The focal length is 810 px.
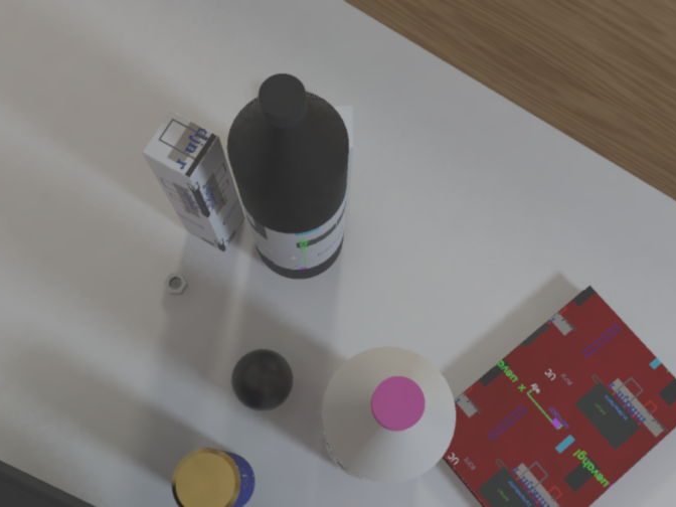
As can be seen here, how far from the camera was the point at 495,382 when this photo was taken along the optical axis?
2.464 feet

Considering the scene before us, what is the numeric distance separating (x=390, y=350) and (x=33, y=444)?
39.9 cm

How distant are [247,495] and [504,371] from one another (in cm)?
25.8

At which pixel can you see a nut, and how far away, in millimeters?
(171, 280), 789 millimeters

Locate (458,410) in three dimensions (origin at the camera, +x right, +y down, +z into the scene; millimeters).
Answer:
(110, 144, 744)

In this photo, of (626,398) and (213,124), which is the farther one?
(213,124)

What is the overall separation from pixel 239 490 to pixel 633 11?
27.07 inches

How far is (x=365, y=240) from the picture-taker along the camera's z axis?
0.808m

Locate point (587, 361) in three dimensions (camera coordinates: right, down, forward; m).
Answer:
(0.232, 0.100, 0.757)

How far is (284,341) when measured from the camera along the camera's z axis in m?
0.780

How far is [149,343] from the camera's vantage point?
0.778 meters

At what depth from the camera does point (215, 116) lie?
0.841 meters

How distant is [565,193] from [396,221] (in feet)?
0.570

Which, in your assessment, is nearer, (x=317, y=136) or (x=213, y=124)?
(x=317, y=136)

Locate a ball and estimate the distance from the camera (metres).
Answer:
(262, 379), 0.714 metres

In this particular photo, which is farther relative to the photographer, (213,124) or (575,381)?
(213,124)

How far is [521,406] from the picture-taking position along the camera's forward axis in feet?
2.446

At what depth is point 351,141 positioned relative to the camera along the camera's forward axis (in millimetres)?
788

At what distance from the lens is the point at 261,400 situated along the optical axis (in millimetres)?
718

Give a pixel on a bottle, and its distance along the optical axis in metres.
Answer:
(292, 176), 0.555 metres
